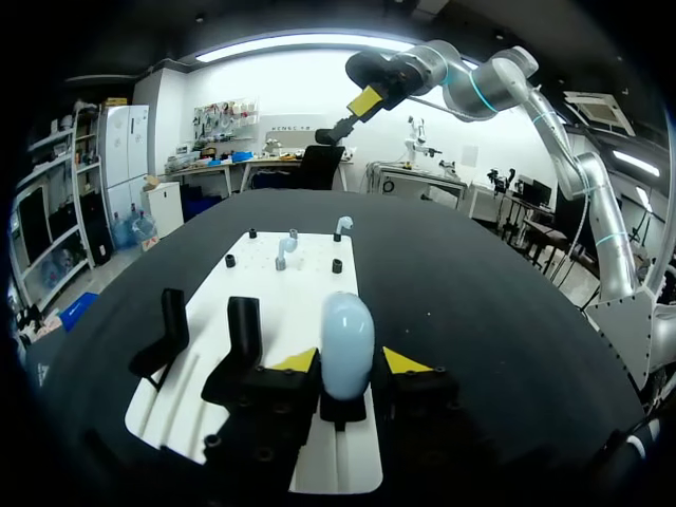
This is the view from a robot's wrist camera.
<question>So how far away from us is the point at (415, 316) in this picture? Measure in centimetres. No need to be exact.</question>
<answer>20 centimeters</answer>
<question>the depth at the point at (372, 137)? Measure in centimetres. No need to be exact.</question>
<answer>258 centimeters</answer>
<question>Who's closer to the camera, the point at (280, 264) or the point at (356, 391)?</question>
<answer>the point at (356, 391)</answer>
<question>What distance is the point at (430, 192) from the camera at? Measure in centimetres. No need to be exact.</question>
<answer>299 centimeters</answer>
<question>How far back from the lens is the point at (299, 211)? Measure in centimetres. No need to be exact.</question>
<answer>44 centimeters</answer>
